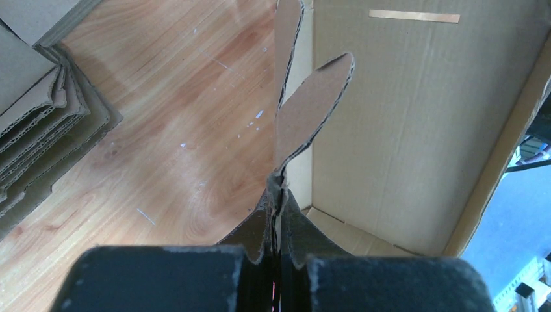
depth reading for the spot at <234, 216>: 10.9 inches
viewer distance to the spot at <247, 209>: 11.0 inches
distance from camera to the spot at <127, 120>: 8.2 inches
the spot at <169, 13> depth estimate: 7.7 inches
depth reading for the spot at <34, 288>: 8.8 inches
depth at the spot at <212, 38>: 8.4 inches
the spot at <249, 236> observed depth: 3.3 inches
